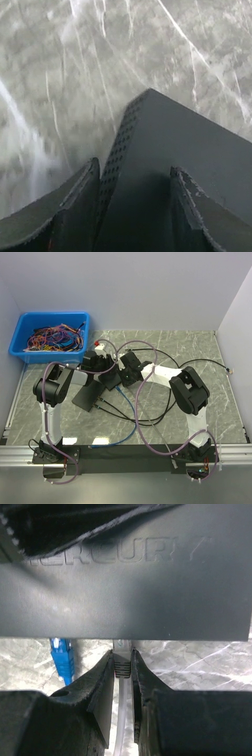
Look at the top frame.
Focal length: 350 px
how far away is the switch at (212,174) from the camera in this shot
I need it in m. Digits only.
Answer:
0.159
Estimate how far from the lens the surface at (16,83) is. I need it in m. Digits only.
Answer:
0.162
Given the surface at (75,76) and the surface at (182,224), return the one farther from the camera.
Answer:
surface at (75,76)
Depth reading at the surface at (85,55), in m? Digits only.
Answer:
0.179
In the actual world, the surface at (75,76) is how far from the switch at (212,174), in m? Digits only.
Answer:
0.082
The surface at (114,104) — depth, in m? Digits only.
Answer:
0.179
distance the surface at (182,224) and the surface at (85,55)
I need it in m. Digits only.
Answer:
0.107
